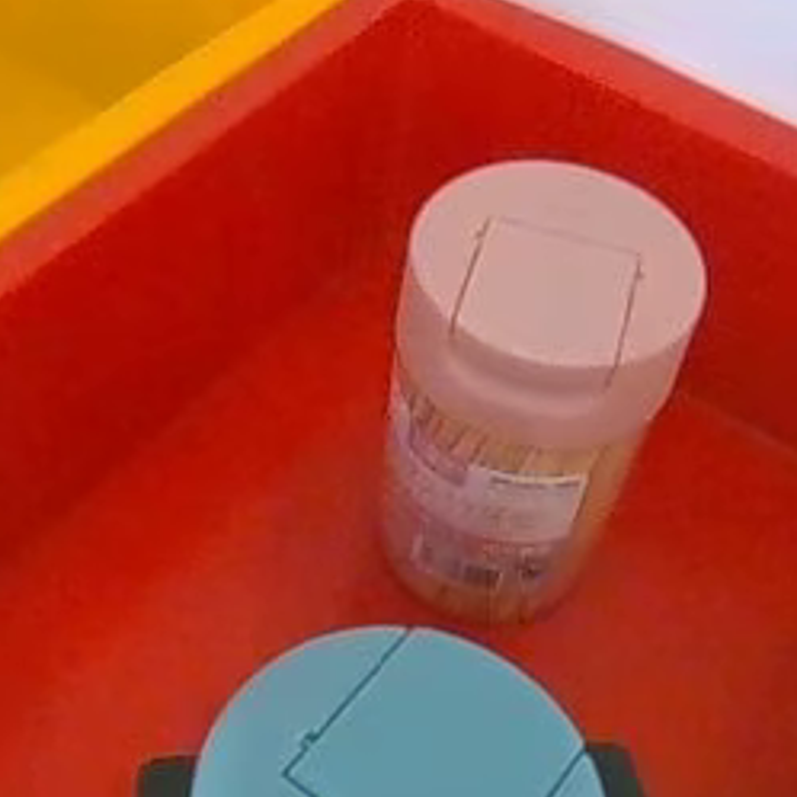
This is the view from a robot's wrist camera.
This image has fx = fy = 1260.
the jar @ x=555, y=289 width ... 4.4 cm
